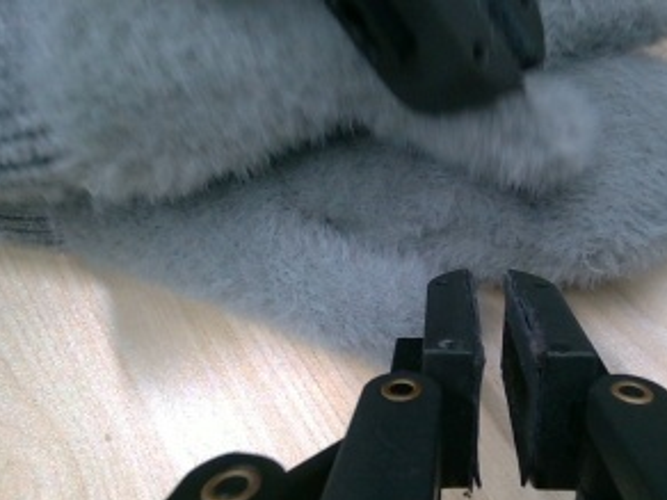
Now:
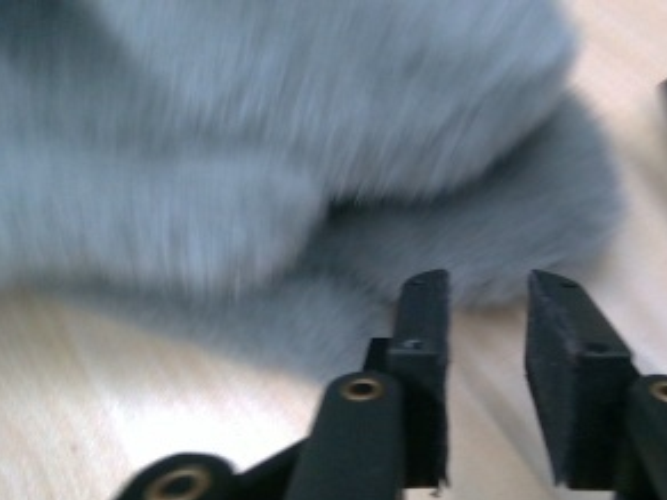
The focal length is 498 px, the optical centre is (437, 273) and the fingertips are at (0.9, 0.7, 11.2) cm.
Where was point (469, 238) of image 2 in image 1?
[539, 219]
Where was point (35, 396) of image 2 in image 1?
[67, 378]
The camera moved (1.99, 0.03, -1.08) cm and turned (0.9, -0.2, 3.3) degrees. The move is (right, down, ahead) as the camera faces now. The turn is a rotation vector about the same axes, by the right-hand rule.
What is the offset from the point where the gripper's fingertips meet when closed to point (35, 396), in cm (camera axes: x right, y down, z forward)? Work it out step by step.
Match in image 1: (67, 378)
Lens distortion: small
Corrected for the turn = (67, 378) rotated by (-0.9, 0.2, -3.3) degrees = (75, 407)
Disparity in x = 75 - 35 = 40 px
Pixels from centre = 75 - 437 = -362 px
Depth = (focal length · move right - pixels from centre · move ahead) / disparity = (498 · 1.99 - (-362) · (-1.08)) / 40 = (991.02 - 390.96) / 40 = 600.06 / 40 = 15.0 cm
Right of the camera ≈ -12.3 cm
Down from the camera ≈ 3.7 cm
From the fingertips = (right, down, depth) - fingertips = (-12.3, 3.7, 15.0) - (0.9, 0.7, 11.2) = (-13.2, 3.0, 3.8) cm
Between the fingers? no
